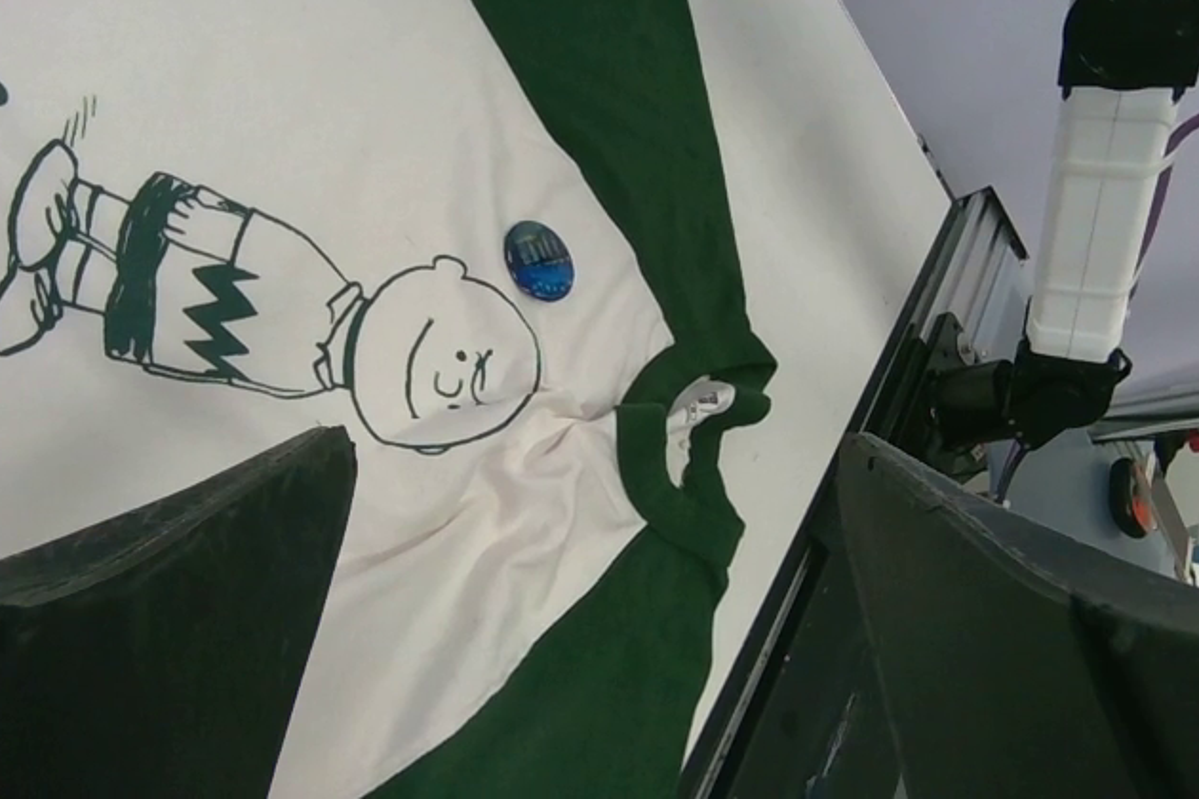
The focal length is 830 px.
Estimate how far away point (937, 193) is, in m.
0.770
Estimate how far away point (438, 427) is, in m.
0.361
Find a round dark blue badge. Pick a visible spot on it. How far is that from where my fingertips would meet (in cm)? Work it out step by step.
Where the fingertips would meet: pixel (592, 446), depth ≈ 14.9 cm
Round dark blue badge: pixel (533, 248), depth ≈ 41.8 cm
Forward = object depth - fingertip depth = 41.8 - 14.9 = 26.9 cm
Right of the fingertips ≈ -3.9 cm
Down from the fingertips ≈ -7.0 cm
Distance = √(forward² + right² + down²) = √(26.9² + (-3.9)² + (-7.0)²) = 28.1 cm
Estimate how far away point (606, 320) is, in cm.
44.2
